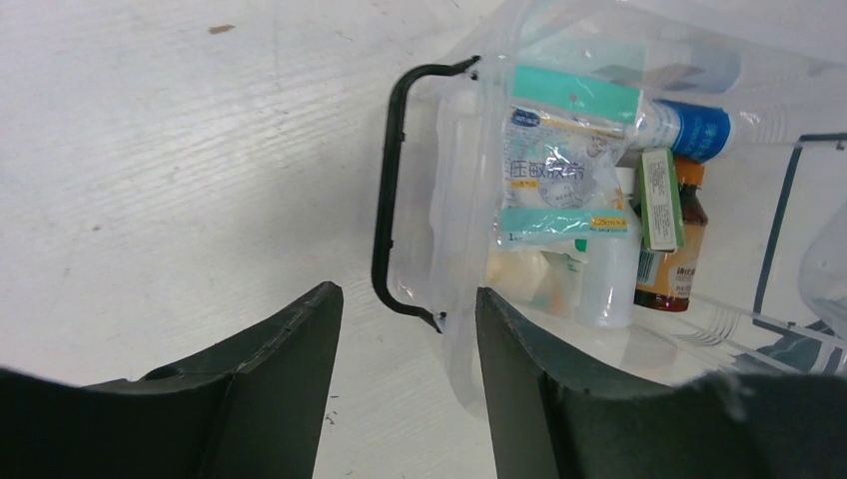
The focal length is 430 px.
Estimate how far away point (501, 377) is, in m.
0.099
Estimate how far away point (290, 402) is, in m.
0.095
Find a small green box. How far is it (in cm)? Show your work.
Location: (657, 172)
Edge pixels: (655, 150), (665, 250)
Apparent size = sqrt((665 - 655)^2 + (250 - 150)^2) = 100 px
Physical size: about 5.8 cm
Distance from the camera = focal length * physical size / apparent size = 430 * 5.8 / 100 = 24.9 cm
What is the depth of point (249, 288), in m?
0.252
